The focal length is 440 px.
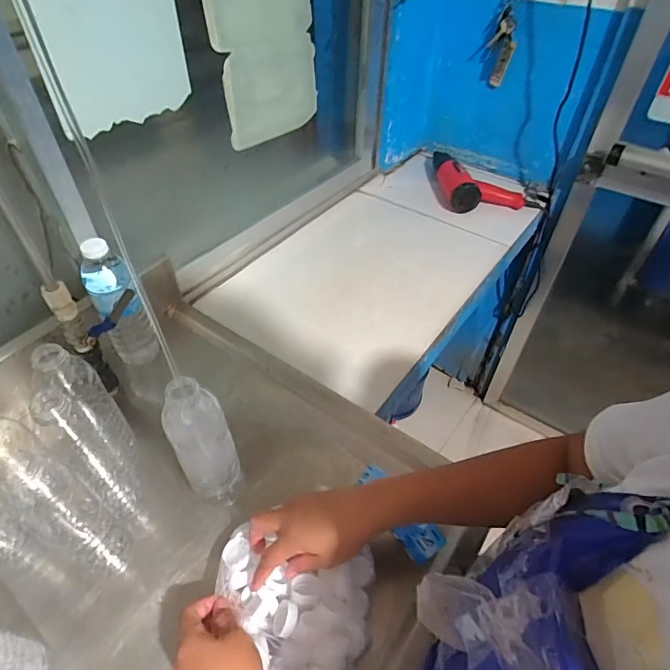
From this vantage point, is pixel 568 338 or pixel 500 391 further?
pixel 568 338

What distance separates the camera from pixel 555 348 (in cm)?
202.6

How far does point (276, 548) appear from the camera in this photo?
0.431 m

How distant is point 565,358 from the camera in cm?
200.8

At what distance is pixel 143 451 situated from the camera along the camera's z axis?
59.6 cm

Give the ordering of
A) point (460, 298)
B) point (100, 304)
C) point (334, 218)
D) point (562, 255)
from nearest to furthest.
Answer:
point (100, 304), point (460, 298), point (334, 218), point (562, 255)

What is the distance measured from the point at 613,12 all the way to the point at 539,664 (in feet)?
3.739

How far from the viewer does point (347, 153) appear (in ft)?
4.211

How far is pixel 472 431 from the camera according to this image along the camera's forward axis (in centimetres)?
164.6

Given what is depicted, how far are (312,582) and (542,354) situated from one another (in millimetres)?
1840

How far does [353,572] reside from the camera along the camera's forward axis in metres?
0.481

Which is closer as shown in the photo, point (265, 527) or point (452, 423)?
point (265, 527)

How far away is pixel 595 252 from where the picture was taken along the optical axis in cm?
203.4

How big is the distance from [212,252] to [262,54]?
1.160 ft

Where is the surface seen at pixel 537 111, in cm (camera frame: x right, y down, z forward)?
(49.5, -54.6, 108.3)

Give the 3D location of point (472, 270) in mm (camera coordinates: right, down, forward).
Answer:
(297, -140, 954)

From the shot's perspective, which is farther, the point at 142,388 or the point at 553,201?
the point at 553,201

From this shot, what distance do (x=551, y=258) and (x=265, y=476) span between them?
105.0cm

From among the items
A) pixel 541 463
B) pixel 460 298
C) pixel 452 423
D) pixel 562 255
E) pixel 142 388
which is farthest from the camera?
pixel 452 423

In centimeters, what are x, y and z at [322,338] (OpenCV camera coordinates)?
(-2.2, 0.6, 80.3)

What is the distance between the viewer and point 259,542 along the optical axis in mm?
472

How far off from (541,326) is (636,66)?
1281 mm

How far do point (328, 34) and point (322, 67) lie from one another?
0.073 meters
